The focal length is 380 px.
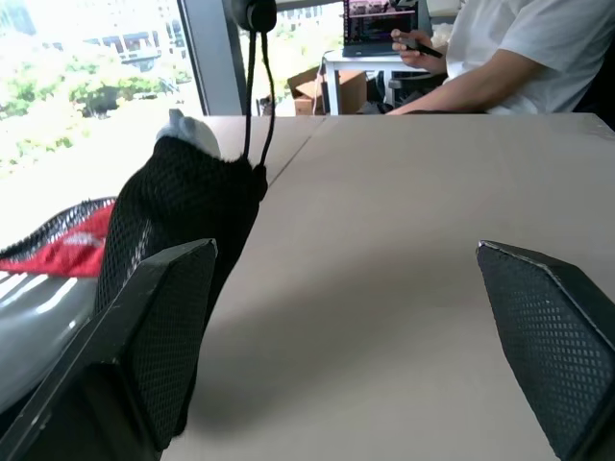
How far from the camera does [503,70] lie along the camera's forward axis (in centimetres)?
73.3

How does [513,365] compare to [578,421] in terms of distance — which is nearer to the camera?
[578,421]

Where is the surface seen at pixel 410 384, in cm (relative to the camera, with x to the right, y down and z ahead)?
(5.1, 7.6, 18.8)

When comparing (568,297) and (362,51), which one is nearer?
(568,297)

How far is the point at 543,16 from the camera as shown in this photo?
26.64 inches

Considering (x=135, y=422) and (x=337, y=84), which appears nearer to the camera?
(x=135, y=422)

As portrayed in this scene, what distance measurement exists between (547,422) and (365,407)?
0.399ft

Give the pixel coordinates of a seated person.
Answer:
(509, 48)

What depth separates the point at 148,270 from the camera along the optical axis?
72mm

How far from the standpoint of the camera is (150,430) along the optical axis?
6.6cm

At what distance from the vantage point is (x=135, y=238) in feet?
0.546

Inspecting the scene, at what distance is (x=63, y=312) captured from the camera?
24.6 centimetres

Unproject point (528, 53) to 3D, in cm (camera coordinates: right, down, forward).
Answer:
(41.4, -34.0, 70.5)

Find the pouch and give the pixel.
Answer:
(178, 226)

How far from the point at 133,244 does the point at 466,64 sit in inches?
34.45

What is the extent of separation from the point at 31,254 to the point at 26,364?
0.408 feet

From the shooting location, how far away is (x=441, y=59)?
2.892ft

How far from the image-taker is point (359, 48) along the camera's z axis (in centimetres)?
105.9

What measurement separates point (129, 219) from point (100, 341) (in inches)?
4.81
